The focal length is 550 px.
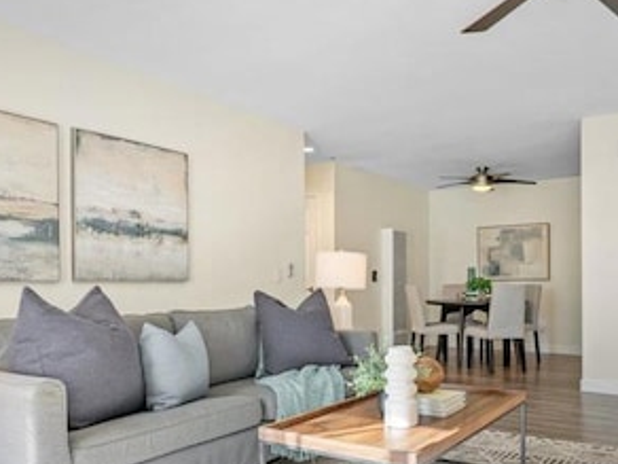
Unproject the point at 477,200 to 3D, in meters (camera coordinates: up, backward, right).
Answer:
(0.45, -8.00, 2.53)

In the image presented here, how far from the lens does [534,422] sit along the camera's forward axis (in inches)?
139

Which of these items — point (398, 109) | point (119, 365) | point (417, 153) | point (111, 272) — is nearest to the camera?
point (119, 365)

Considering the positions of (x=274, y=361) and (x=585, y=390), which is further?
(x=585, y=390)

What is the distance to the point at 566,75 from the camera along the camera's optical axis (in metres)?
3.79

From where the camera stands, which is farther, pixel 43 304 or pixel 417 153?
pixel 417 153

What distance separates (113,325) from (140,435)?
571 mm

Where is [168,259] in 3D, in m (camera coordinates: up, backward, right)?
(-0.22, -4.23, -1.00)

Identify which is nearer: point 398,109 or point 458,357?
point 398,109

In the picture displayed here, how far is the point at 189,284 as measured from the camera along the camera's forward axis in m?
4.38

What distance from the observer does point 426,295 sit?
8298mm

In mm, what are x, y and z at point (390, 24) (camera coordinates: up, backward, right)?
(1148, -3196, 484)

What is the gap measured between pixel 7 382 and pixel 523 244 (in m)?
6.83

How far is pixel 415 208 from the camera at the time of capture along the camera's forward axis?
8.19 metres

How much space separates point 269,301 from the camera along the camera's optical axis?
3389 millimetres

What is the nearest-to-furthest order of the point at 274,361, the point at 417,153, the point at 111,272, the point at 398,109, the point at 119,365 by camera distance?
the point at 119,365
the point at 274,361
the point at 111,272
the point at 398,109
the point at 417,153

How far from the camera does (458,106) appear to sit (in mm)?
4597

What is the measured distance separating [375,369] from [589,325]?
3204 mm

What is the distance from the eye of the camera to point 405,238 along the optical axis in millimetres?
7719

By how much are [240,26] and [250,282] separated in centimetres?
221

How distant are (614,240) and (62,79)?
4345 mm

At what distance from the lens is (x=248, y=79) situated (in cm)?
415

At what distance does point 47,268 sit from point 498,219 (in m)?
6.04
